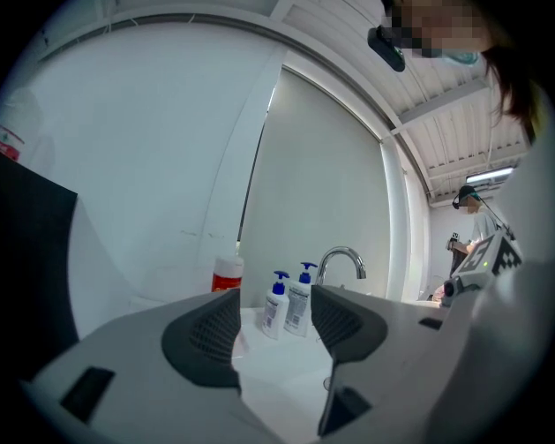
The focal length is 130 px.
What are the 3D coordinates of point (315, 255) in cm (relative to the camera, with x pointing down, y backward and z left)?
(17.6, -66.9, -19.8)

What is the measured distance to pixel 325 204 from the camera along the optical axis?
74.5 cm

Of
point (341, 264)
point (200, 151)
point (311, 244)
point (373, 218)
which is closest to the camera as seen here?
point (200, 151)

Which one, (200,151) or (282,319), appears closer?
(282,319)

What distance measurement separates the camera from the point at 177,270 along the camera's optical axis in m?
0.27

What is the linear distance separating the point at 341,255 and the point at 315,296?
78.4 cm

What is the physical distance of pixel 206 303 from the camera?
2.59 inches

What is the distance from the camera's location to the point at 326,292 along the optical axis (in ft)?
0.26

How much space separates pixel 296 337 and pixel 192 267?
0.32 m

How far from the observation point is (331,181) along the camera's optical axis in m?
0.80

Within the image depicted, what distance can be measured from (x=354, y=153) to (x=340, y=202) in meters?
0.60

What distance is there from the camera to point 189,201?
30.3 centimetres

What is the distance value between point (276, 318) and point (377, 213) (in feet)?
4.20

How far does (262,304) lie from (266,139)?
77.8 centimetres

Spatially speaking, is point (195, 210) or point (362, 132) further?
point (362, 132)

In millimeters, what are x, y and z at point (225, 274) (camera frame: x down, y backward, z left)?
(98, -227, 96)

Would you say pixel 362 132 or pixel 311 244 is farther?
pixel 362 132

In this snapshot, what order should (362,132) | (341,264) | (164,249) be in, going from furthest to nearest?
(362,132), (341,264), (164,249)

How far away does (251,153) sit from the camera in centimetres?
39.4

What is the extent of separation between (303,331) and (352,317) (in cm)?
34.0

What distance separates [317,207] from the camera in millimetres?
710

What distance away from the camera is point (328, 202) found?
2.497 ft

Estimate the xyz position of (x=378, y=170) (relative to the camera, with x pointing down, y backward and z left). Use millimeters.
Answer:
(-593, -1269, -1175)
